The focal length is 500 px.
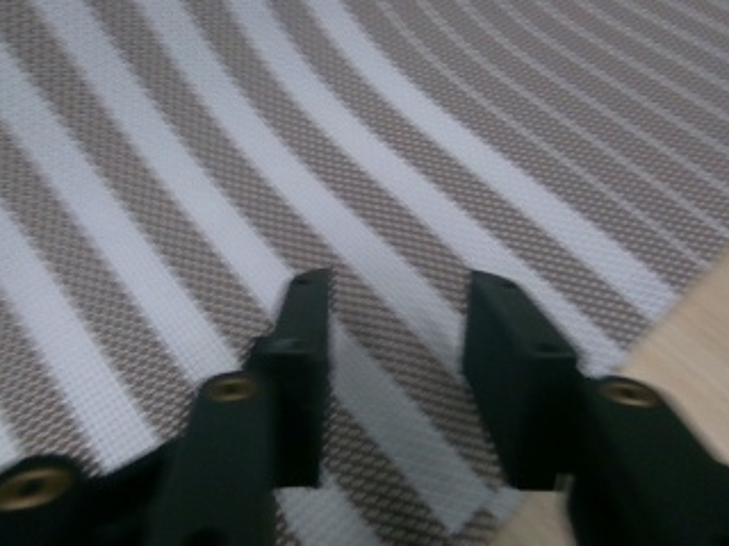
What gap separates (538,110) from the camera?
0.516 feet

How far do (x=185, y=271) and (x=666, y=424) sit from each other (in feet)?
0.345

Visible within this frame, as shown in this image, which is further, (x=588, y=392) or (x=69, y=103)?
(x=69, y=103)

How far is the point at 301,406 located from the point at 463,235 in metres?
0.078

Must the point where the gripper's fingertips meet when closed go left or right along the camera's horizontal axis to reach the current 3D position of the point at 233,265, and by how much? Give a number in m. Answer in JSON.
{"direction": "left", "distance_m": 0.039}

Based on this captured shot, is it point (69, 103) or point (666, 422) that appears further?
point (69, 103)

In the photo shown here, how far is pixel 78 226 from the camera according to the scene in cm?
12.7

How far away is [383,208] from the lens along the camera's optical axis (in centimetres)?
13.7

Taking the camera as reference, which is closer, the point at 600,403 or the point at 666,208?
the point at 600,403

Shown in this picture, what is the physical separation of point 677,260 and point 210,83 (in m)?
0.146

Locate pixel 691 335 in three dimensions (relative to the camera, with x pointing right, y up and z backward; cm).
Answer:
(8.0, -1.5, -12.3)

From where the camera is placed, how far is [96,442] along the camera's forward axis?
9.2cm

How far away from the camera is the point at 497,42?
6.80 inches

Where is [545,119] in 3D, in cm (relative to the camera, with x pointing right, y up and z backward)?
(5.6, 4.8, -15.5)

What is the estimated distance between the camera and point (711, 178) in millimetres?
146

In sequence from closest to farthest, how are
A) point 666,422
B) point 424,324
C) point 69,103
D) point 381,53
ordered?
point 666,422 → point 424,324 → point 69,103 → point 381,53

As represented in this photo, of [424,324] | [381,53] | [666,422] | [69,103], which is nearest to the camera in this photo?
[666,422]

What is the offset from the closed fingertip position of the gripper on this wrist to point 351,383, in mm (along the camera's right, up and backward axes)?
(-8, -19, 0)

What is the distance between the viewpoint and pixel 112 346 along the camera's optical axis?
0.114 metres

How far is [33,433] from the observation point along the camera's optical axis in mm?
99

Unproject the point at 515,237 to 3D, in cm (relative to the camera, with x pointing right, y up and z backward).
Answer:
(4.0, 0.9, -13.4)

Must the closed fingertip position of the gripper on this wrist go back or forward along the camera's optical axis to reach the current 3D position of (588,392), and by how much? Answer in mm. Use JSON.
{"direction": "back", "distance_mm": 45}

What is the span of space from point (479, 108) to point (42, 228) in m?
0.131

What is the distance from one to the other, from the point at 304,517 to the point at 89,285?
7.5cm

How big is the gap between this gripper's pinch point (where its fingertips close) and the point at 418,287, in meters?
0.015

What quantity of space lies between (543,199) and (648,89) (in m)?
0.062

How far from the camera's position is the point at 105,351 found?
0.114 meters
